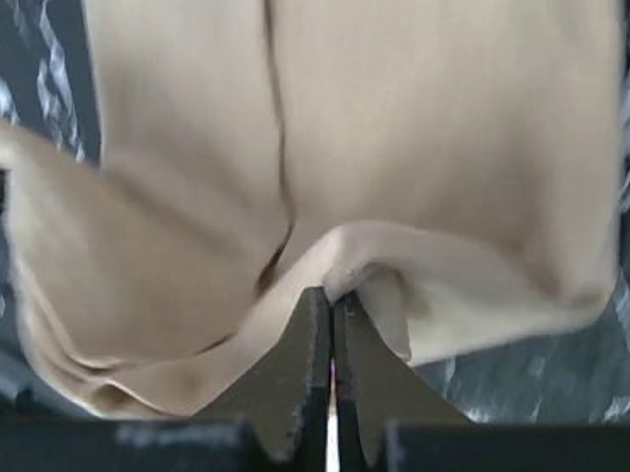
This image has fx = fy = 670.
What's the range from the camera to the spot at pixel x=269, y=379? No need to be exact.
Roughly 10 centimetres.
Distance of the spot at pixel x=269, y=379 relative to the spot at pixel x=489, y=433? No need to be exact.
It's about 6 centimetres.
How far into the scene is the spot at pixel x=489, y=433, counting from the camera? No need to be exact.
The depth is 3 centimetres.
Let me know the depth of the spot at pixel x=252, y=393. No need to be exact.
Close to 9 centimetres.
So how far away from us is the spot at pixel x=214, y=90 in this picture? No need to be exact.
Estimated at 27 centimetres.
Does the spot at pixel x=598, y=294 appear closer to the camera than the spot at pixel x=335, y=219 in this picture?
yes
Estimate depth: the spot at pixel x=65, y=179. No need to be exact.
That's 24 centimetres.
